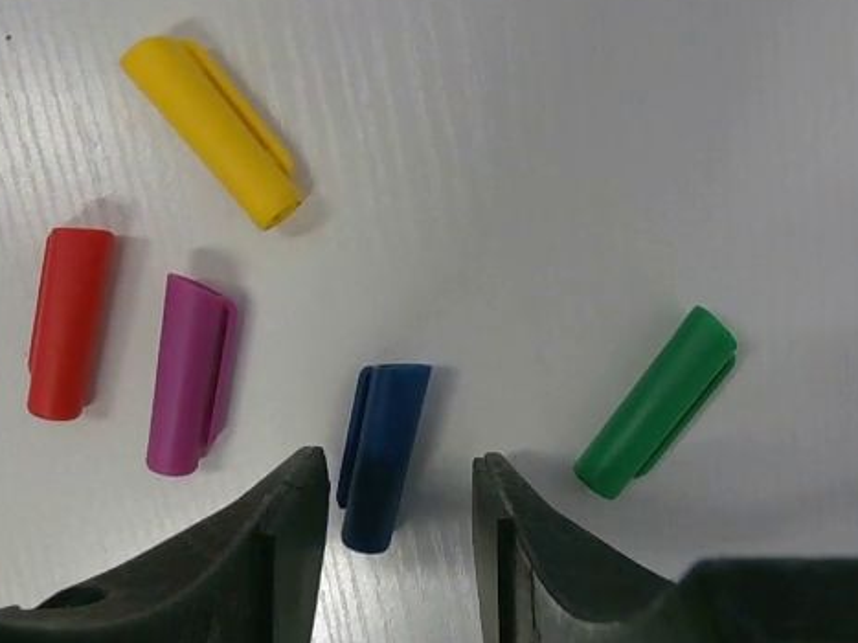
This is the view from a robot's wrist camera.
Of the green cap at pixel (697, 357) or the yellow cap at pixel (199, 100), which would a left-moving sweep hit last?
the yellow cap

If the arm carries something sideways from the yellow cap at pixel (199, 100) to the green cap at pixel (697, 357), which direction does it move across the picture, left or right?
right

Sweeping a ruler's edge bottom-to-top across the picture, which object does it meet first, the green cap at pixel (697, 357) or the yellow cap at pixel (199, 100)?
the green cap

